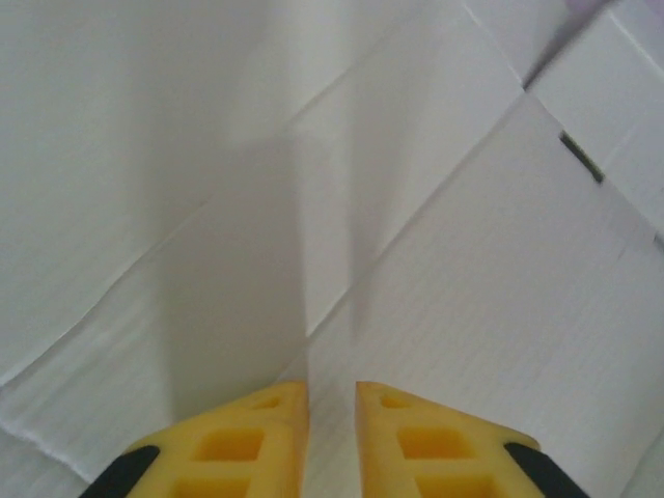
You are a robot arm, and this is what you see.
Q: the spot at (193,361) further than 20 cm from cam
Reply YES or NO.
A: NO
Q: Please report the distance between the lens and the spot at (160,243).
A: It's roughly 8.6 cm from the lens.
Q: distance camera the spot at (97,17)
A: Close to 8.4 cm.
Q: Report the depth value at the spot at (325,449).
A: It's about 9.5 cm away.
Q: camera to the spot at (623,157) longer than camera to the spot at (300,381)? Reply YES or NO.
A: YES
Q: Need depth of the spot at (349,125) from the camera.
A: The camera is 10.4 cm from the spot at (349,125).
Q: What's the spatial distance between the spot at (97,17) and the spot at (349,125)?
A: Looks like 6.0 cm.
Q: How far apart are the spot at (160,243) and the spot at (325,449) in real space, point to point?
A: I'd say 6.0 cm.
